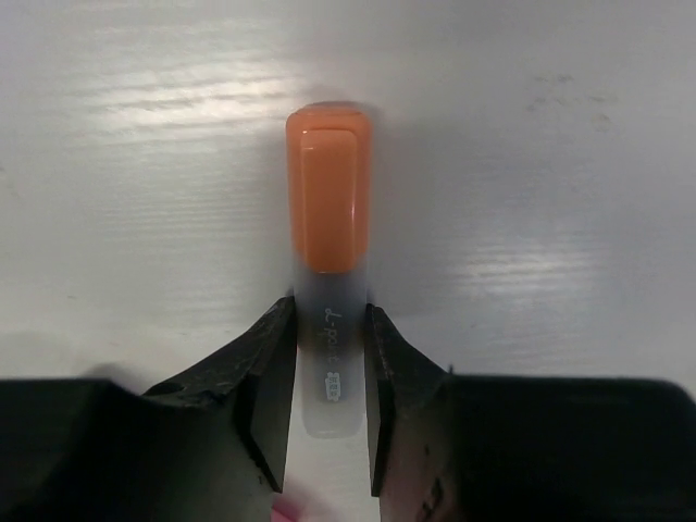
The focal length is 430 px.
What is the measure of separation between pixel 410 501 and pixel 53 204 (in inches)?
5.31

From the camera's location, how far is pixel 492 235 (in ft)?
0.46

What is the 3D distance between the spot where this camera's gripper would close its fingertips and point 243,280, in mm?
32

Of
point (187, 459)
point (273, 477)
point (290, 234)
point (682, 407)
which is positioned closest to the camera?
point (682, 407)

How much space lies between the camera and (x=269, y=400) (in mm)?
99

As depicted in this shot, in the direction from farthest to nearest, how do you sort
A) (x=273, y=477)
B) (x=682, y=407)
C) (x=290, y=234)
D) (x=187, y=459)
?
(x=290, y=234)
(x=273, y=477)
(x=187, y=459)
(x=682, y=407)

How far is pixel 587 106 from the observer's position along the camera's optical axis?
0.409 ft

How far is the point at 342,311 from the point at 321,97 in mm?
65

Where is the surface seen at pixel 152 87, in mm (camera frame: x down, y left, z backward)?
(-50, 55, -120)

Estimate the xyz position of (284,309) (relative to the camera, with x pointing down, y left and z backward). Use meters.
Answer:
(0.014, 0.020, -0.133)

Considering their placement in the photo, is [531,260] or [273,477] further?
[531,260]

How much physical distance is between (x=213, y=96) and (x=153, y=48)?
1.9cm

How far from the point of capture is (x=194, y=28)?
0.11m

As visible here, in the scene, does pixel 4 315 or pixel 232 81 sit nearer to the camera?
pixel 232 81

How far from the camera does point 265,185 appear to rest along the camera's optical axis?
0.433 feet

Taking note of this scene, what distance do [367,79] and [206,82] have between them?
0.04 m

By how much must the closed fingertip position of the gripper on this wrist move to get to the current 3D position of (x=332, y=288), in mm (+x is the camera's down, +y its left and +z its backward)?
(-9, -1, 17)

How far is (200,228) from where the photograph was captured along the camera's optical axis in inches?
5.41

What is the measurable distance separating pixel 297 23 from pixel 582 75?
0.08 m

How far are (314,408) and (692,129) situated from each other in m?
0.15

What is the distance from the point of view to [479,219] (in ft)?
0.46

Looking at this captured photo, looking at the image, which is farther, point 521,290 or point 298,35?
point 521,290

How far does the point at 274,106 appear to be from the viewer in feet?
0.40

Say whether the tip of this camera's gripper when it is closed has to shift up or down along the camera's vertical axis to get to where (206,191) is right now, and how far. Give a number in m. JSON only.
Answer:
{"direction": "up", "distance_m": 0.039}

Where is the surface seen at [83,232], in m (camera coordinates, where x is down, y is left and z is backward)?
(-0.011, 0.085, -0.137)

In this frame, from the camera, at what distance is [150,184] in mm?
131

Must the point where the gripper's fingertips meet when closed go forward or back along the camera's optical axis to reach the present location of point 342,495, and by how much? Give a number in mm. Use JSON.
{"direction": "forward", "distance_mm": 42}
